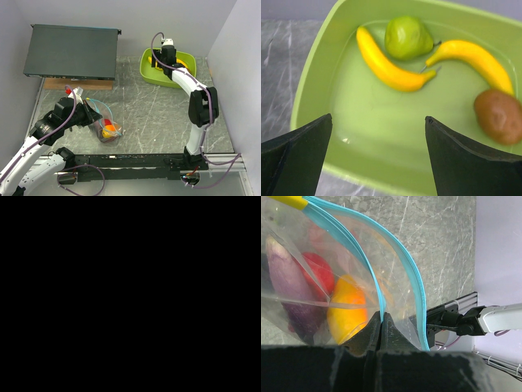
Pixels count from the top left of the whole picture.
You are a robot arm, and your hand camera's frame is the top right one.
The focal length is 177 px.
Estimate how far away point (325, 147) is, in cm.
13.4
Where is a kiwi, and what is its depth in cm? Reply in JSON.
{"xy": [500, 116], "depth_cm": 26.1}
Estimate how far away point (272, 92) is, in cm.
32.1
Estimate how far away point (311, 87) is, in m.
0.259
